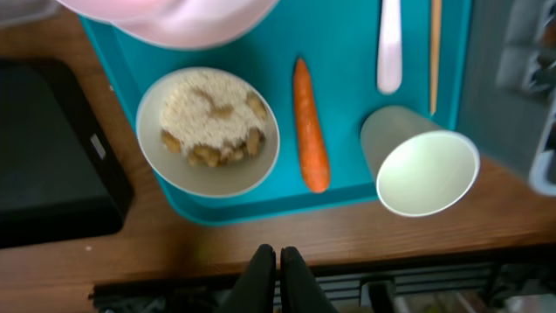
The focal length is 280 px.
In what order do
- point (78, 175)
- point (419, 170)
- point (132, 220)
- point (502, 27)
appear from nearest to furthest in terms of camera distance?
point (502, 27), point (419, 170), point (78, 175), point (132, 220)

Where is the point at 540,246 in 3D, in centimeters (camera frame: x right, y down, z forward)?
(35.1, 12.0, 37.5)

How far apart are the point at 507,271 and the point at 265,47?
41.7 centimetres

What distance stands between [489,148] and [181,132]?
0.881 ft

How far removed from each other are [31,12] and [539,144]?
395 mm

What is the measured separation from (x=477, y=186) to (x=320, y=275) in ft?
0.742

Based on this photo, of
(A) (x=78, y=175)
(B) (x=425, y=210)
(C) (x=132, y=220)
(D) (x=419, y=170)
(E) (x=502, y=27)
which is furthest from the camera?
(C) (x=132, y=220)

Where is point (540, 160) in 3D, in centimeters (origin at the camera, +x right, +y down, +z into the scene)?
(18.2, 0.3, 19.4)

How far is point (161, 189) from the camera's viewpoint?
325mm

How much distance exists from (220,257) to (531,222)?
40.8cm

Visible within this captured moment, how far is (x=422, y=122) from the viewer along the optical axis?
0.229 m

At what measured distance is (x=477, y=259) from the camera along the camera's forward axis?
377 millimetres

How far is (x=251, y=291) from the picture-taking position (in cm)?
6.3

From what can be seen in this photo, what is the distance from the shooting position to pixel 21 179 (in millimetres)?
314

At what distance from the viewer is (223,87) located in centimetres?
25.0

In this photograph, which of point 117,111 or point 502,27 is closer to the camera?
point 502,27

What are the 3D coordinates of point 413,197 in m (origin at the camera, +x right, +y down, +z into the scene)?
(0.118, 0.035, 0.247)

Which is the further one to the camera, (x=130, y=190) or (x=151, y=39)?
(x=130, y=190)

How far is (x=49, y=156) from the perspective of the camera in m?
0.300

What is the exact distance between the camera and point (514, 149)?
209 millimetres

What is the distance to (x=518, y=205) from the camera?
0.345m

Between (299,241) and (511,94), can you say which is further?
(299,241)

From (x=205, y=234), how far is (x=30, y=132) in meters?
0.216
